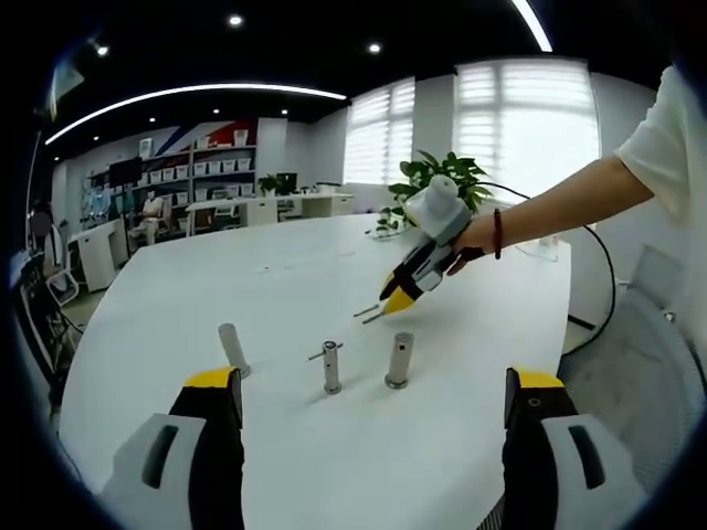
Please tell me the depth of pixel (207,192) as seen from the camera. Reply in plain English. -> Looks like 381 cm.
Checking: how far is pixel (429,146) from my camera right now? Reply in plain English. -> Somewhere near 260 cm.
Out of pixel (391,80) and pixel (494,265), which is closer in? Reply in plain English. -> Pixel (494,265) is in front.
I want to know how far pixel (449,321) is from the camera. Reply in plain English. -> It's 36 cm away.
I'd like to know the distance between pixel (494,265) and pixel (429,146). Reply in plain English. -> It comes to 251 cm.
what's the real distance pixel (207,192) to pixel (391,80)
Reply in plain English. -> Roughly 413 cm in a straight line.
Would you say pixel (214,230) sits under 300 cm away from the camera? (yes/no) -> no
